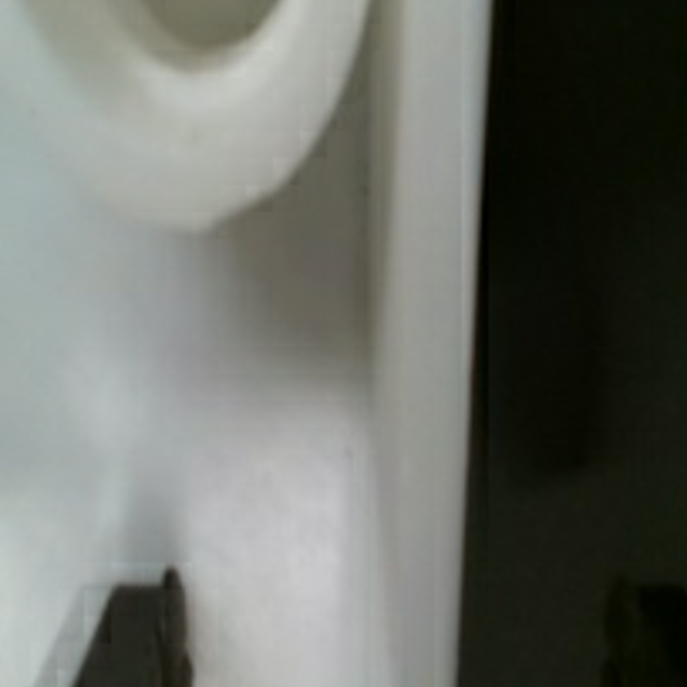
The actual distance between the spot at (362, 510) and the spot at (159, 318) is close to 37 millimeters.
The spot at (678, 18) and the spot at (358, 213) are 50 millimeters apart.
From the look of it, the spot at (338, 119) is 74 millimeters from the camera.
The camera sees the spot at (678, 18) at a depth of 78 millimeters.
